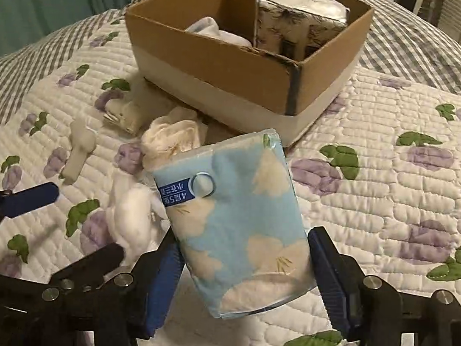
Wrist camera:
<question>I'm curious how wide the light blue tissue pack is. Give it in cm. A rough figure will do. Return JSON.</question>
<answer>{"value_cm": 5}</answer>
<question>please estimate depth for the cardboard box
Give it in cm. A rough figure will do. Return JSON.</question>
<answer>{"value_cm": 20}</answer>
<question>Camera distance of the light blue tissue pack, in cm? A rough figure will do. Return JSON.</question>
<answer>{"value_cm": 10}</answer>
